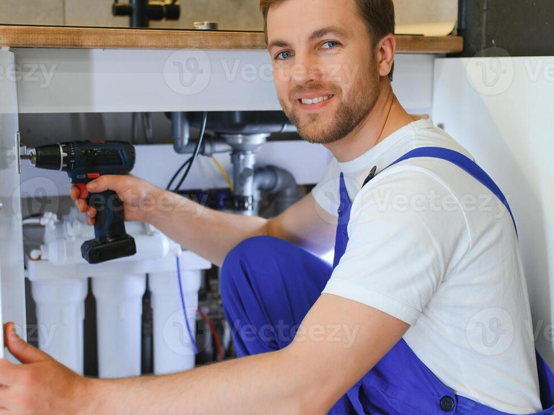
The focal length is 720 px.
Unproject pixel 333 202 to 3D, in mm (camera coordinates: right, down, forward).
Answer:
(101, -8, 1290)

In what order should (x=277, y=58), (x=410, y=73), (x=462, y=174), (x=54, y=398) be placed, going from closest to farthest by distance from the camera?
(x=54, y=398) → (x=462, y=174) → (x=277, y=58) → (x=410, y=73)

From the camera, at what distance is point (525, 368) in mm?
937

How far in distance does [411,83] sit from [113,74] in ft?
1.77

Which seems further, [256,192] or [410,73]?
[256,192]

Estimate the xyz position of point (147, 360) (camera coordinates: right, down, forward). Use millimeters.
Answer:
(-305, 363, 1672)

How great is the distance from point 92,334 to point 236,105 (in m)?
0.88

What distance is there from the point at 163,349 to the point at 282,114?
58 centimetres

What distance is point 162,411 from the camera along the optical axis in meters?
0.77

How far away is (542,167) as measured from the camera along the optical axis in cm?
110

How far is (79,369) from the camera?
59.3 inches

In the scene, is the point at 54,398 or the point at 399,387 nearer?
the point at 54,398

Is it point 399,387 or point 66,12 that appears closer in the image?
point 399,387

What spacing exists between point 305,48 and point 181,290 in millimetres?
725

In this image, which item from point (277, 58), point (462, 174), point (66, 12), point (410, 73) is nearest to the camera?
point (462, 174)

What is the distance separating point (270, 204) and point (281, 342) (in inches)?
27.5

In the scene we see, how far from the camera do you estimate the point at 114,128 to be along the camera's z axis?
1.78 meters

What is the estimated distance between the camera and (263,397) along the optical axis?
78cm

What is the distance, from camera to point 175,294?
1.58 metres

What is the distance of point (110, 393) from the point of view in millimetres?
764

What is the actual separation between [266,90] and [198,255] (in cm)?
41

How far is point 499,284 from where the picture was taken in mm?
898

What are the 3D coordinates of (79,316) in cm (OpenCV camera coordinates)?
(-42, 24, 151)
